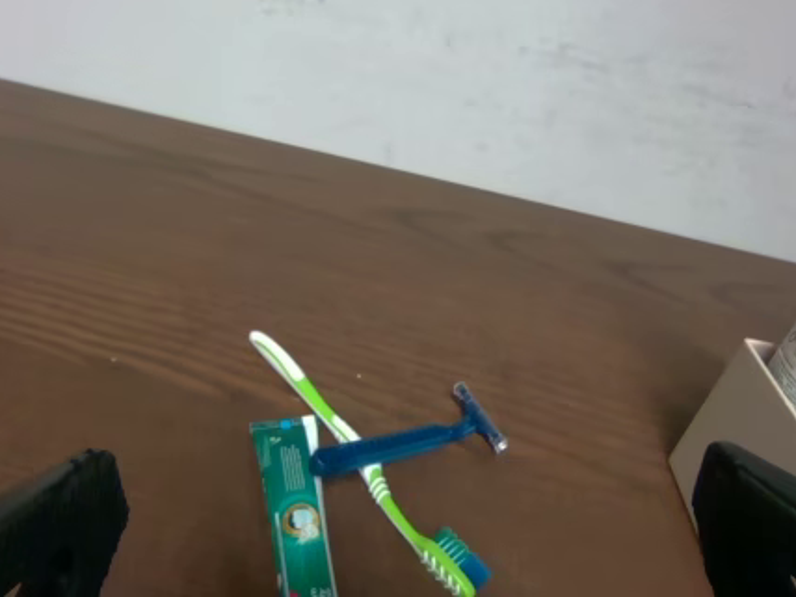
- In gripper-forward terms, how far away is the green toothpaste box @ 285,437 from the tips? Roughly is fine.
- 15 cm.
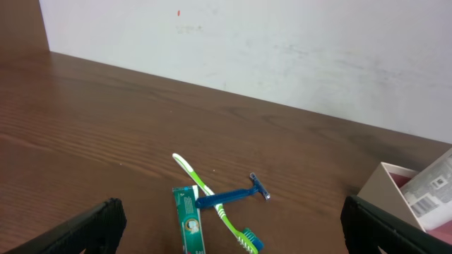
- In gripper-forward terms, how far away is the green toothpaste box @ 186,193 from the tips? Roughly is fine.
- 15 cm.
